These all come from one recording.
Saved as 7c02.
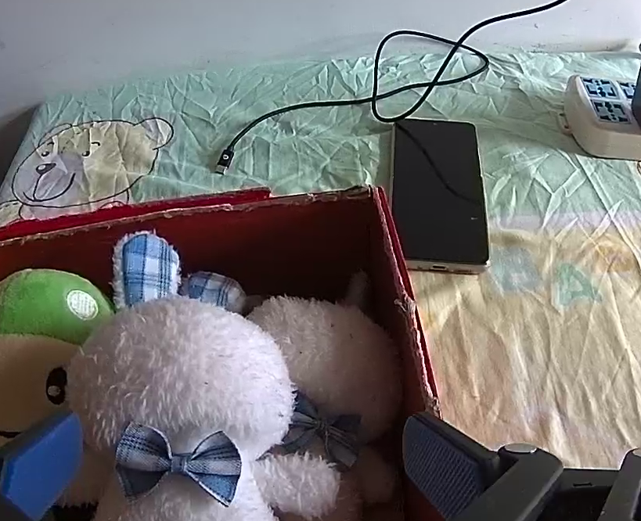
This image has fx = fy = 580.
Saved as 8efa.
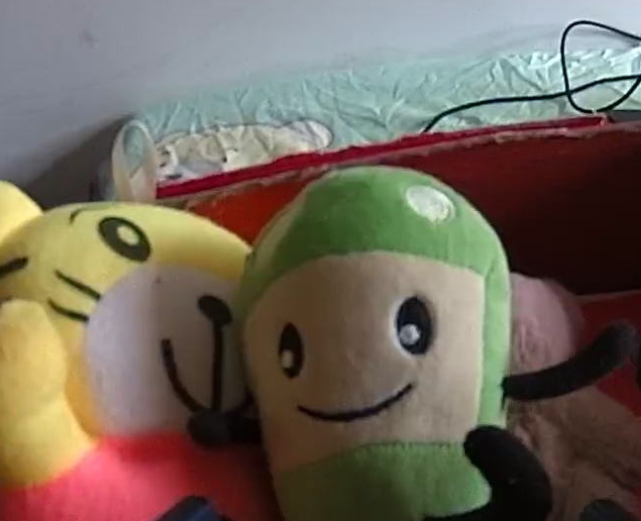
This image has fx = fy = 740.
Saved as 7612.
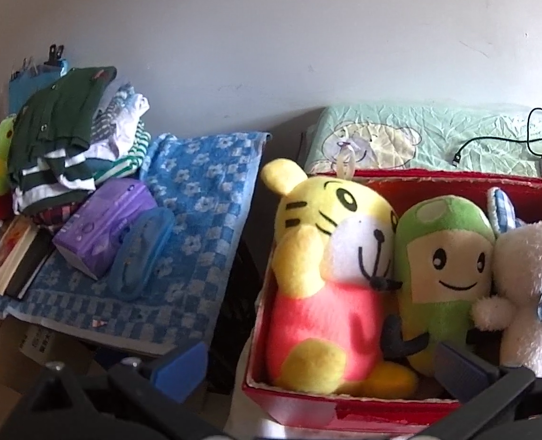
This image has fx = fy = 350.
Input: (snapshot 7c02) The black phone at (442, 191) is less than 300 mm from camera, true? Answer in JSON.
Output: {"answer": false}
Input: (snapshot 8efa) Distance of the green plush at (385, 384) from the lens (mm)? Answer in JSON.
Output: {"answer_mm": 175}
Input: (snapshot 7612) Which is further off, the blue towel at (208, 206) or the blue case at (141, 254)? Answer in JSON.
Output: {"answer": "blue towel"}
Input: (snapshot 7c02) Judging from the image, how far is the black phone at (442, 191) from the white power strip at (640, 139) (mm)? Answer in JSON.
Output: {"answer_mm": 201}
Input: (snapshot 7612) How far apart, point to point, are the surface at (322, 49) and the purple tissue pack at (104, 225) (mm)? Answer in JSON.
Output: {"answer_mm": 448}
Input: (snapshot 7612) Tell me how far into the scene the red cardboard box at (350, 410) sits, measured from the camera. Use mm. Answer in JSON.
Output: {"answer_mm": 177}
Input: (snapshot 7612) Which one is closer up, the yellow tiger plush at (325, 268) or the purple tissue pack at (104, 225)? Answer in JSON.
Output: {"answer": "yellow tiger plush"}
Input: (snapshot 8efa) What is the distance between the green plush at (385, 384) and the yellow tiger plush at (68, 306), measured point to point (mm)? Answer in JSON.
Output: {"answer_mm": 87}
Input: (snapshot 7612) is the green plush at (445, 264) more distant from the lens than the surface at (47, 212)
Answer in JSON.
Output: {"answer": false}
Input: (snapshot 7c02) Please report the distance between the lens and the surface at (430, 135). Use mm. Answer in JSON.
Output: {"answer_mm": 491}
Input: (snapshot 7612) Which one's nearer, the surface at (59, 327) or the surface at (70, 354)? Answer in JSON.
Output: {"answer": "surface at (59, 327)"}
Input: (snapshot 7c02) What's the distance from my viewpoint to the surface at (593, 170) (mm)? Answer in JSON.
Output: {"answer_mm": 474}
